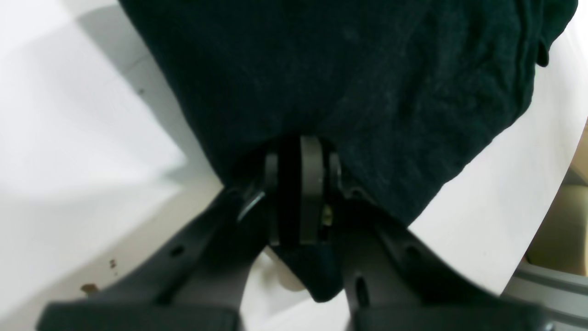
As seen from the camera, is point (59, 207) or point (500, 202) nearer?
point (59, 207)

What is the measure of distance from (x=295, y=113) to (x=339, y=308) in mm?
101

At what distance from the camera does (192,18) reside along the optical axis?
0.091 meters

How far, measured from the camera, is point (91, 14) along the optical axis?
82 millimetres

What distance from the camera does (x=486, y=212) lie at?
199mm

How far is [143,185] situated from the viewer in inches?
3.57

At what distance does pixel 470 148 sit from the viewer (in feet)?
0.555

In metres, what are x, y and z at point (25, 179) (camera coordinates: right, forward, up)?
(-0.086, 0.077, -0.004)

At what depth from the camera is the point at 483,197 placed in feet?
0.647

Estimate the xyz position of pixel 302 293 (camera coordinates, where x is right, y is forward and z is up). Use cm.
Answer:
(0.2, 11.9, -6.0)

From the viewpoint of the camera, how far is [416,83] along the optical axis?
0.151 meters

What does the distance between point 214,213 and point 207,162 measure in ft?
0.101

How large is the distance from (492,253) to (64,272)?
269 mm

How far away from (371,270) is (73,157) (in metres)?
0.101

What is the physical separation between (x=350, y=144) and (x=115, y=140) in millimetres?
100

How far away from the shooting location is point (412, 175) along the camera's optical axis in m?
0.147

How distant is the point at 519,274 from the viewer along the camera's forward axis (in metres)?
0.227

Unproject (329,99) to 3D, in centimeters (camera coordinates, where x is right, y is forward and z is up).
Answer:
(1.5, 11.9, 3.2)

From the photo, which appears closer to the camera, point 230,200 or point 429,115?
point 230,200

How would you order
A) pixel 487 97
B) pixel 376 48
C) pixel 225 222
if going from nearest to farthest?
1. pixel 225 222
2. pixel 376 48
3. pixel 487 97

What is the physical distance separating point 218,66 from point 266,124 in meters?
0.028

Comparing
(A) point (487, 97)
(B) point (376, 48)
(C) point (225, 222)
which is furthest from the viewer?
(A) point (487, 97)
